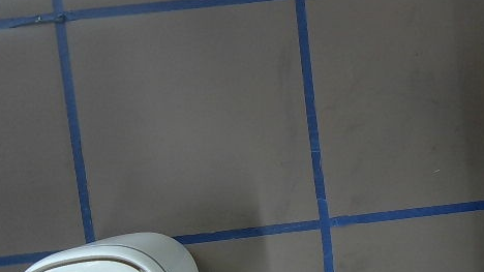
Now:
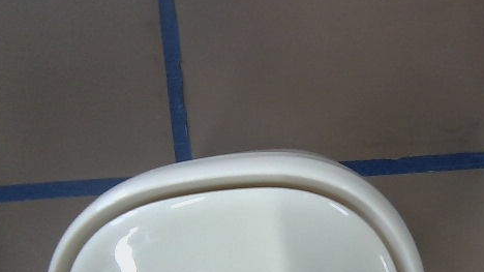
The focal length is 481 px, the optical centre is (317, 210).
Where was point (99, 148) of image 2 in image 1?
[41, 233]
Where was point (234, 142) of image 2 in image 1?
[119, 227]
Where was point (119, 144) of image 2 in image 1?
[53, 231]
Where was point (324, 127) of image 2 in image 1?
[170, 216]
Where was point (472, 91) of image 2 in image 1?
[251, 193]
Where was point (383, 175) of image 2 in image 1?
[205, 242]
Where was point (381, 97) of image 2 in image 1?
[201, 199]
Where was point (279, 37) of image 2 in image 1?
[141, 169]
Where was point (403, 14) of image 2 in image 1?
[209, 154]
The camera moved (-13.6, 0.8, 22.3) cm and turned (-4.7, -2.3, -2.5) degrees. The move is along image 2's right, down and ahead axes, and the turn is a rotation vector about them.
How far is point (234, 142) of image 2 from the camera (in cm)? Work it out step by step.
Match in image 1: (119, 227)
Lens distortion: small
With the camera's turn undone = (119, 227) rotated by (4.7, 2.3, 2.5) degrees = (141, 179)
Shift in x = 141 - 234 = -93 px
Pixels from centre = 141 - 317 = -176 px
Depth = (focal length * move right - pixels from centre * move ahead) / shift = (481 * (-13.6) - (-176) * 22.3) / (-93) = (-6541.6 - (-3924.8)) / (-93) = -2616.8 / (-93) = 28.1 cm
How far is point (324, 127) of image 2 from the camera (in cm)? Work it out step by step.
Match in image 1: (170, 216)
Lens distortion: small
With the camera's turn undone = (170, 216) rotated by (4.7, 2.3, 2.5) degrees = (191, 171)
Shift in x = 191 - 324 = -133 px
Pixels from centre = 191 - 317 = -126 px
Depth = (focal length * move right - pixels from centre * move ahead) / shift = (481 * (-13.6) - (-126) * 22.3) / (-133) = (-6541.6 - (-2809.8)) / (-133) = -3731.8 / (-133) = 28.1 cm
